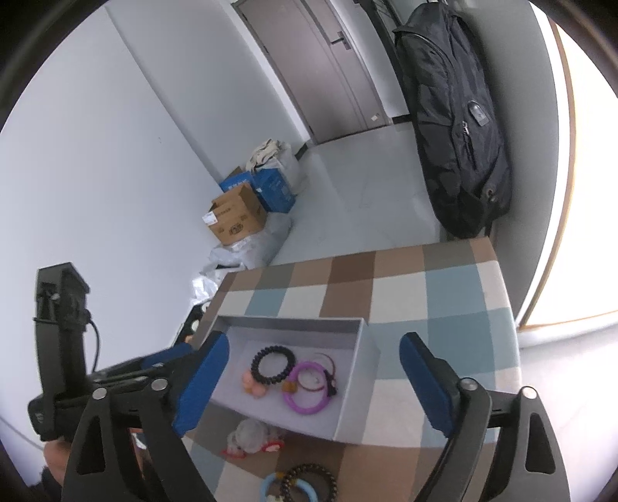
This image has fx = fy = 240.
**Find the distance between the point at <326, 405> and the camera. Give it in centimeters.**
20.0

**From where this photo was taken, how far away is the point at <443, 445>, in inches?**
5.1

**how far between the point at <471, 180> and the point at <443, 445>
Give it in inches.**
14.8

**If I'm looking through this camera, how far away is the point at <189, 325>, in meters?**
1.017

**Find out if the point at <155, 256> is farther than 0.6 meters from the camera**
yes

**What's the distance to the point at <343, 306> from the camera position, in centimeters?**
27.9

